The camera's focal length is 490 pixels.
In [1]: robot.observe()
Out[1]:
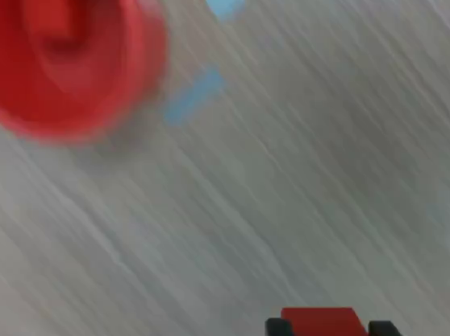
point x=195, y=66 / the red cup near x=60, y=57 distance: 8 centimetres
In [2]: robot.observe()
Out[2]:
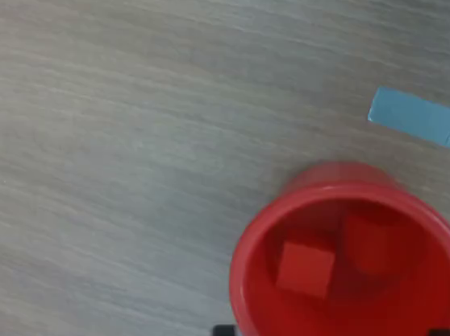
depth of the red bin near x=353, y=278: 27 centimetres
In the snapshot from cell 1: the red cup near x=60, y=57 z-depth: 29 centimetres
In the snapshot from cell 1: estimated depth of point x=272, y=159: 29 centimetres
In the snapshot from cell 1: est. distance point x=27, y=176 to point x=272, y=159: 16 centimetres
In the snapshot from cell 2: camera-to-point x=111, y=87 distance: 27 centimetres
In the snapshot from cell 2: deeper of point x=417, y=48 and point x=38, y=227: point x=38, y=227
